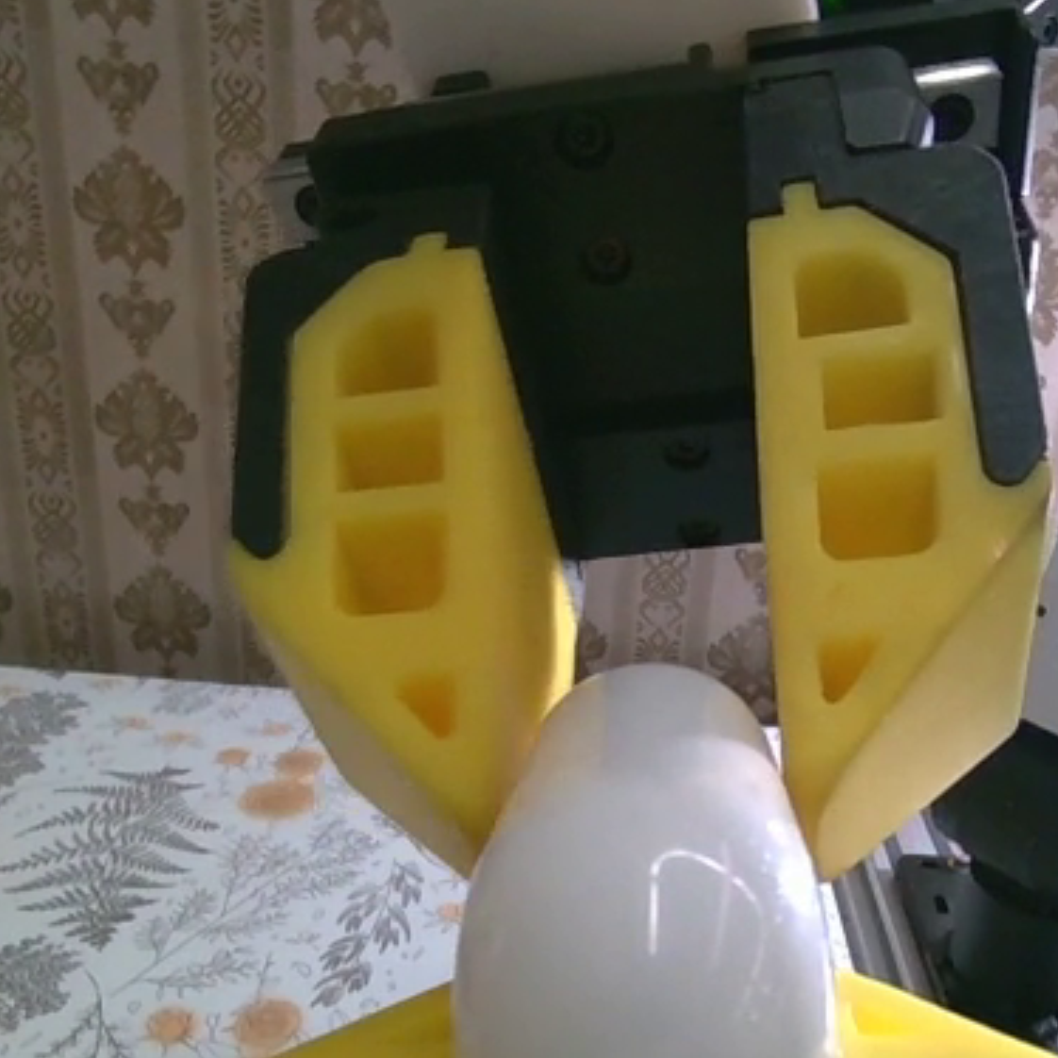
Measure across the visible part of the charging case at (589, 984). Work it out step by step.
Actual size ≈ 2.1 cm
Opposite edges: (454, 984), (833, 984)
Size in pixels = 833 - 454 = 379 px
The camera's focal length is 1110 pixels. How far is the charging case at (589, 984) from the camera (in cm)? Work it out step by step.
Depth = focal length × actual size / size in pixels = 1110 × 2.1 / 379 = 6.2 cm
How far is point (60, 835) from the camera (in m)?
0.569
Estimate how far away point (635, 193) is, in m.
0.131
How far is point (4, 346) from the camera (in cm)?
71.0
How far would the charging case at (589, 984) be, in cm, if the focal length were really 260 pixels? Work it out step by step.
Depth = focal length × actual size / size in pixels = 260 × 2.1 / 379 = 1.4 cm
